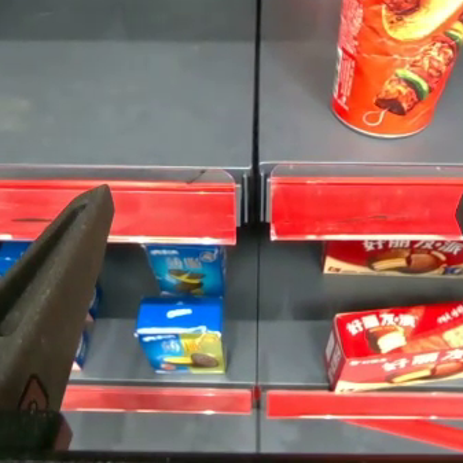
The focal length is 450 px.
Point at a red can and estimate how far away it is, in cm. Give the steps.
Position in the image: (403, 44)
Opposite edges: (337, 43), (458, 55)
Size in pixels = √((458 - 337)² + (55 - 43)²) = 122 px
True size ≈ 6.6 cm
Depth = focal length · true size / size in pixels = 450 · 6.6 / 122 = 24.3 cm
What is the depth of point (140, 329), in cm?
50.2
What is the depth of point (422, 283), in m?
0.65
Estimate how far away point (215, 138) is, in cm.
28.5
